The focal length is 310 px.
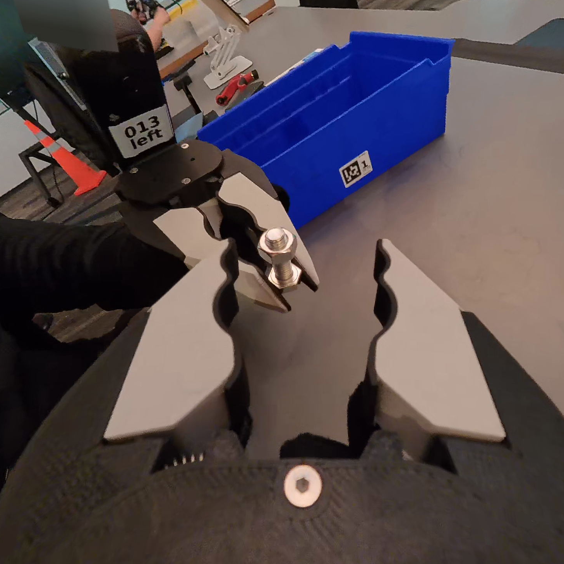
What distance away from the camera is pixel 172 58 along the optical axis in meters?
1.601

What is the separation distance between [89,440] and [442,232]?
0.314 metres

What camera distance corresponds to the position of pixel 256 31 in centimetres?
134.0

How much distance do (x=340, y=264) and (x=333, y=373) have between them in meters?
0.119

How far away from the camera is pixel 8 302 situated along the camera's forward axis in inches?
14.90

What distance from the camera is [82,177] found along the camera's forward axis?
3.257 metres

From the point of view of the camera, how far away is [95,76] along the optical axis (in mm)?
168

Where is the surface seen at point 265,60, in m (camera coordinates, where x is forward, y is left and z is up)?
(0.988, 0.046, 0.718)

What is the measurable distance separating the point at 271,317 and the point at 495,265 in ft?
0.702

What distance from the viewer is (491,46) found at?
44.7 centimetres

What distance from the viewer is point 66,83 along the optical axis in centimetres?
155.7

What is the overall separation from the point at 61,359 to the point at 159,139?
9.46 inches

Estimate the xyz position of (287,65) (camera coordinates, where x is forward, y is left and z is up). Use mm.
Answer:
(871, -22, 623)

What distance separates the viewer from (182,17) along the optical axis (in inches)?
64.11

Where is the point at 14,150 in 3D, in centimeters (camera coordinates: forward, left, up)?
(410.4, 327.2, 164.9)

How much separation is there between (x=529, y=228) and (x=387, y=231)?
4.96 inches

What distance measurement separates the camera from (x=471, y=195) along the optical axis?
303 mm
